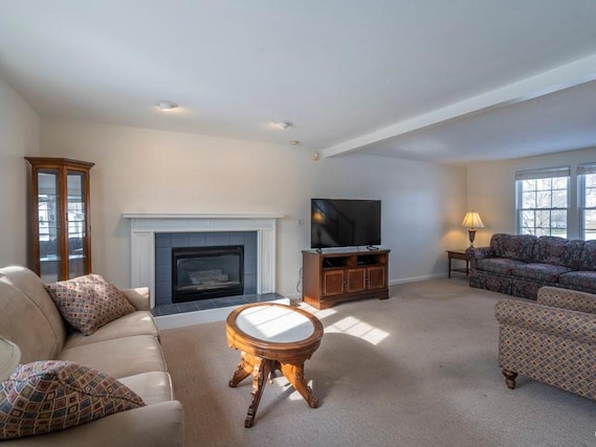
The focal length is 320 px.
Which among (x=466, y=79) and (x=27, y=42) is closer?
(x=27, y=42)

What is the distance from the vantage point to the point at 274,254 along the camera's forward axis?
4.59 meters

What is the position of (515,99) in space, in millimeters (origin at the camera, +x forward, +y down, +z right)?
(2513, -982, 1730)

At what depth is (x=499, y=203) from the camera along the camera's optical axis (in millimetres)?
6059

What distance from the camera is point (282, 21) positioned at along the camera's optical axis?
174 cm

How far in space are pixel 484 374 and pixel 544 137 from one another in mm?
3332

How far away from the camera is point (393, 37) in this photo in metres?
1.87

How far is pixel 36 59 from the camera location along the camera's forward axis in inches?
86.5

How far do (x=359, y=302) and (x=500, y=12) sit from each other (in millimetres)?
3753

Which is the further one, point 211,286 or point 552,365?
point 211,286

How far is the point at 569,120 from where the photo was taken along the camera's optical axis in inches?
135

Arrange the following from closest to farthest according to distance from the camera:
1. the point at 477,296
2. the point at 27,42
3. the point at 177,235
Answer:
the point at 27,42 < the point at 177,235 < the point at 477,296

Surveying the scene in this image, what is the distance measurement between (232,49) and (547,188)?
19.1 ft

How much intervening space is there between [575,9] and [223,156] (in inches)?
143

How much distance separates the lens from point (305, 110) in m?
3.15

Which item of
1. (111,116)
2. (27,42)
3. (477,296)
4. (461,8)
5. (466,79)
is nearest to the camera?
(461,8)

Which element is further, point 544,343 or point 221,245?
point 221,245

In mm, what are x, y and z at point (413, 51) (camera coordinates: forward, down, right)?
(2033, -1101, 738)

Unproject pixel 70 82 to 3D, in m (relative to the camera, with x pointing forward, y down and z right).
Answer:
(2.56, -1.13, -1.82)

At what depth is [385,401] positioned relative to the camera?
217 cm

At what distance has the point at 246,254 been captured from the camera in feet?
14.7

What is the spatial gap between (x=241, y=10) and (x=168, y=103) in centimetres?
162

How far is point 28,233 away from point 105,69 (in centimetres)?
191
